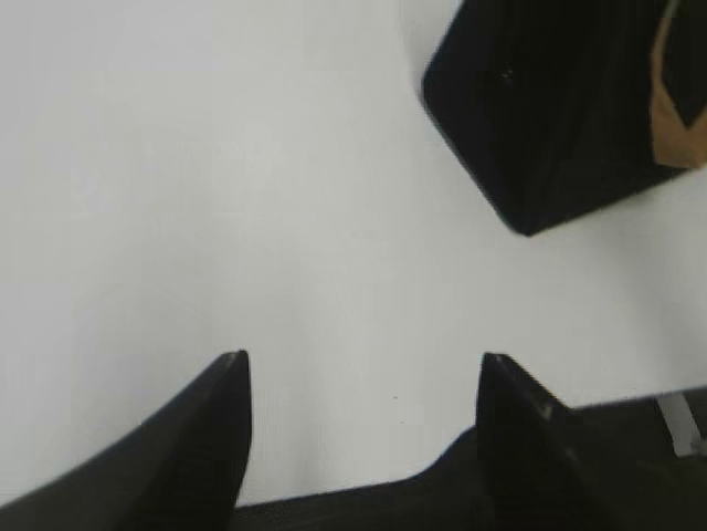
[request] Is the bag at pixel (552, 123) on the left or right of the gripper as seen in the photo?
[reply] right
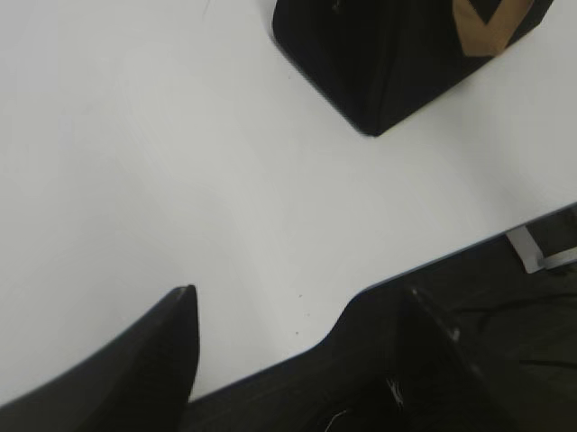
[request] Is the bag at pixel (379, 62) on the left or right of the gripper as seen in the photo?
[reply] right
